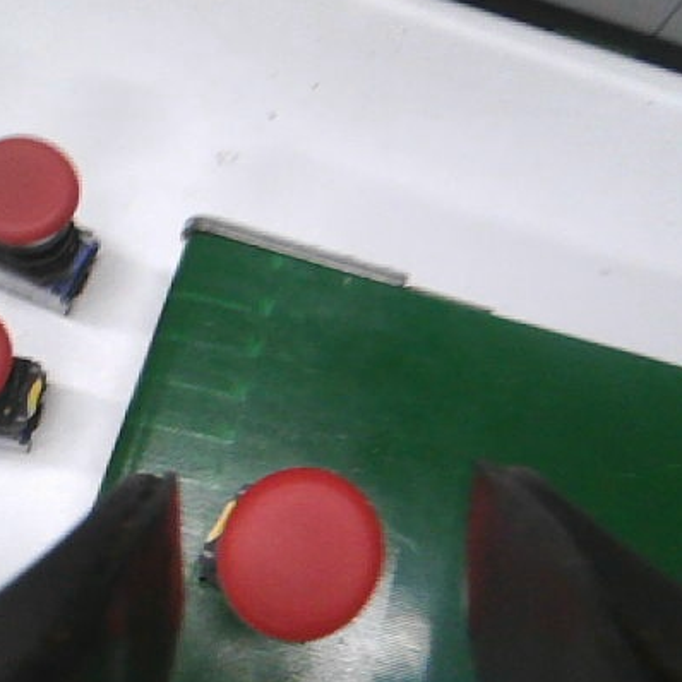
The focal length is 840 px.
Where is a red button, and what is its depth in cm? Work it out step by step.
Location: (304, 544)
Endpoints: (262, 631), (339, 476)
Apparent span = sqrt((339 - 262)^2 + (631 - 476)^2) = 173 px
Real span ≈ 3.7 cm
Distance = focal length * real span / apparent span = 840 * 3.7 / 173 = 18.0 cm
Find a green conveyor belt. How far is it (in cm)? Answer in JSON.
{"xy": [288, 360], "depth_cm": 28.0}
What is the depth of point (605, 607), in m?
0.082
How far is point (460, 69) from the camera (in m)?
0.409
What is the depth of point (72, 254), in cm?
31.7
